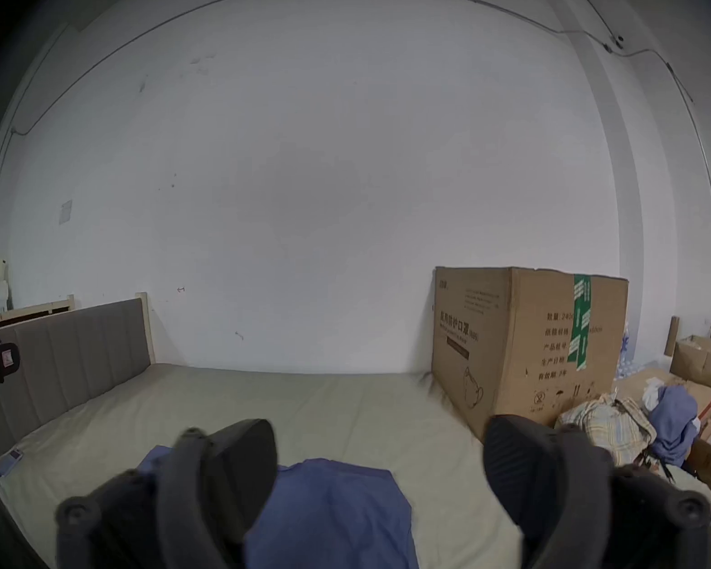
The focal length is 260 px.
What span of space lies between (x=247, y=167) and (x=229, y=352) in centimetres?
92.1

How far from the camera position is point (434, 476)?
0.489 metres

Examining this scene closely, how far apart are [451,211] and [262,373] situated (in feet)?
3.910

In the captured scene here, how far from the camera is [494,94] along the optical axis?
111.8cm

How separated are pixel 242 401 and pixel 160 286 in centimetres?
83.4

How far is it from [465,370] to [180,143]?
1.790 m

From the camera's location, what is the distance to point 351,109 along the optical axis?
1.132m

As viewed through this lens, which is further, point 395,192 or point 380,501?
point 395,192

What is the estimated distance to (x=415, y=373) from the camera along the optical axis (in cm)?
117.6

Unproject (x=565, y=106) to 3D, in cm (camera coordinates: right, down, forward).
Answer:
(139.6, -128.8, 111.2)

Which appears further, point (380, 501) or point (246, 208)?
point (246, 208)

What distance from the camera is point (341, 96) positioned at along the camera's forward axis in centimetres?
112.7

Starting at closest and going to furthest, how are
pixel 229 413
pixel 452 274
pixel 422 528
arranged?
pixel 422 528, pixel 229 413, pixel 452 274

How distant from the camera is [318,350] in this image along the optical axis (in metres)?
1.202

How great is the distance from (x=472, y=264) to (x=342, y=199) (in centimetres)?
69.7

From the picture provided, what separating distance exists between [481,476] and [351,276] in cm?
93.4

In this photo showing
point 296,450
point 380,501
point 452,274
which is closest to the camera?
point 380,501

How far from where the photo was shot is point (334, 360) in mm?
1206

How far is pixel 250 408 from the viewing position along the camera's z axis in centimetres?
80.9

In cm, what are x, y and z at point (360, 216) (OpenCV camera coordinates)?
(2.1, -30.9, 116.8)

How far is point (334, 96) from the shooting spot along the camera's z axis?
112.6cm

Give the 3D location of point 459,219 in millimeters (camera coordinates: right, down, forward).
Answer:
(496, -324, 1171)

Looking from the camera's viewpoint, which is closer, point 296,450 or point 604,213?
point 296,450
